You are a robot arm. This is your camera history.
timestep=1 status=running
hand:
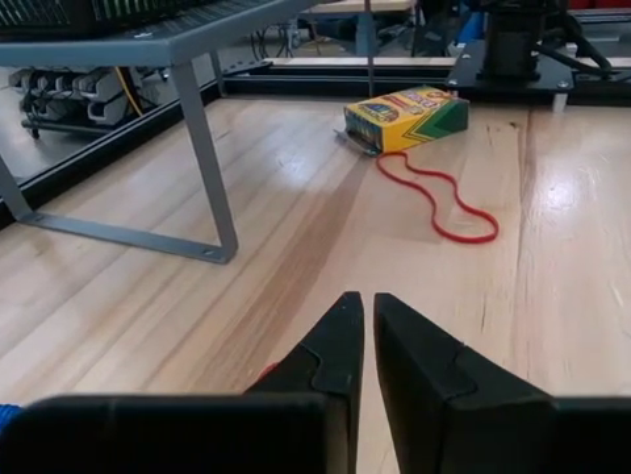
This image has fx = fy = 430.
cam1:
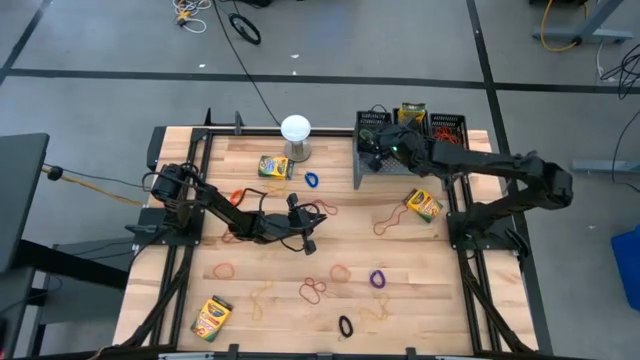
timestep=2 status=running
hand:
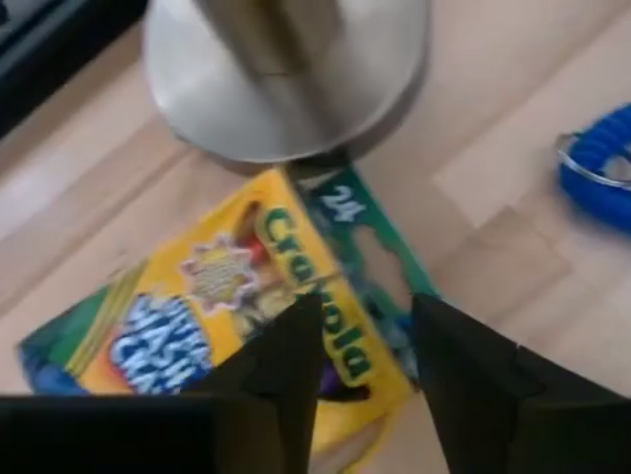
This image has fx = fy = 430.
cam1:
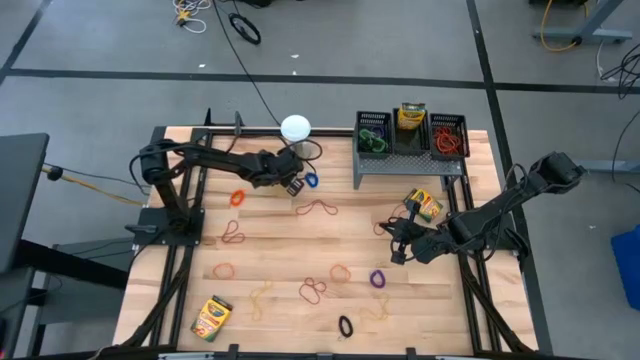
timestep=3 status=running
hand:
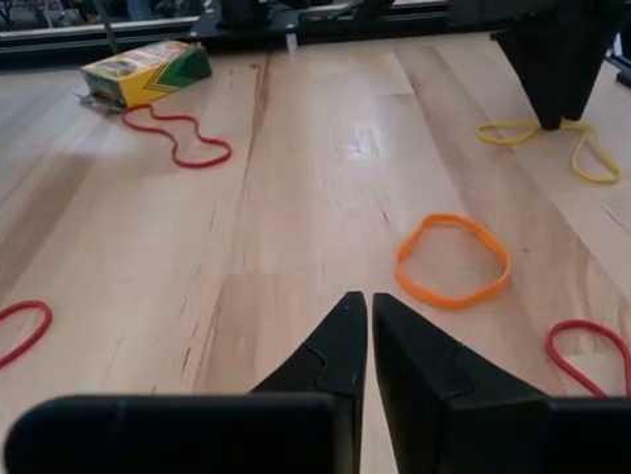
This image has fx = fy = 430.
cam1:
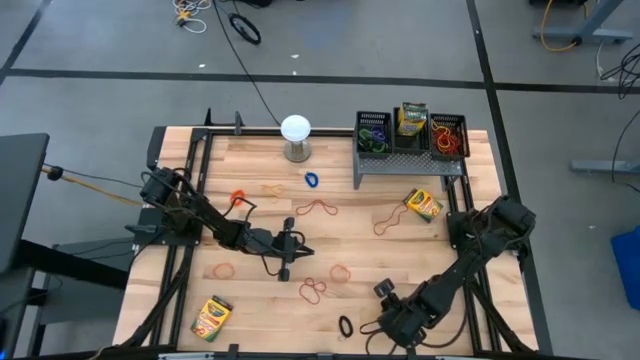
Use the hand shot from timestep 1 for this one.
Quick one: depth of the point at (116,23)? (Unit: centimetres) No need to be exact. approx. 23 cm
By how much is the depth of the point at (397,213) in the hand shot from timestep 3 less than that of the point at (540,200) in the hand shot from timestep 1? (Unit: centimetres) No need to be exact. 5 cm
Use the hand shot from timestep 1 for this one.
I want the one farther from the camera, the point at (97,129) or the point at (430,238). the point at (97,129)
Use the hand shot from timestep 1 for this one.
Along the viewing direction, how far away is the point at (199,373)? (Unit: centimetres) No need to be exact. approx. 21 cm
